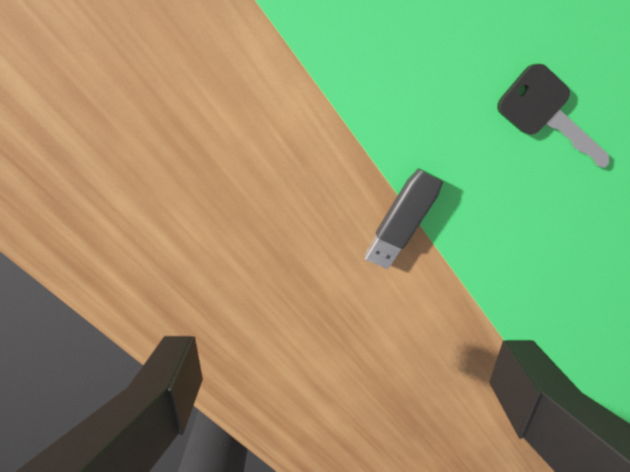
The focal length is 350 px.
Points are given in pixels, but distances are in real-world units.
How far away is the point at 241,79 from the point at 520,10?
0.330ft

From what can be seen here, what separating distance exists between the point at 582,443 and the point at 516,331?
0.115 m

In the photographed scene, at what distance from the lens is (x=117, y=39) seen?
0.125m

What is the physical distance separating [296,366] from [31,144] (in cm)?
15.8

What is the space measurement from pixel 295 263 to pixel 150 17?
109 millimetres

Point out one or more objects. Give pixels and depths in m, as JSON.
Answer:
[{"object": "key", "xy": [545, 109], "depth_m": 0.133}, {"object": "plug", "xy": [404, 217], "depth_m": 0.147}]

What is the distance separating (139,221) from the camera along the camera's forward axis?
155 millimetres

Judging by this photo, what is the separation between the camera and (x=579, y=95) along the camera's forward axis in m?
0.134

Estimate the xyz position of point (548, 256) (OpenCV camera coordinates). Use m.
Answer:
(0.109, 0.009, 0.163)

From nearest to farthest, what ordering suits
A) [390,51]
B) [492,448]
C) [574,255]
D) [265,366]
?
[390,51]
[574,255]
[265,366]
[492,448]

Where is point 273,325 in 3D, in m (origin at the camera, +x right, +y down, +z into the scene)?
(-0.021, 0.046, 0.180)

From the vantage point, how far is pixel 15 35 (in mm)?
124

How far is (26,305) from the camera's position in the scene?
106.3 centimetres

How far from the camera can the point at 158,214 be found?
0.503 ft

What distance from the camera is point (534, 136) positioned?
140 millimetres

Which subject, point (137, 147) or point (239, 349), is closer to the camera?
point (137, 147)

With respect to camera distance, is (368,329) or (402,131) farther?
(368,329)

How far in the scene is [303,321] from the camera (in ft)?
0.586
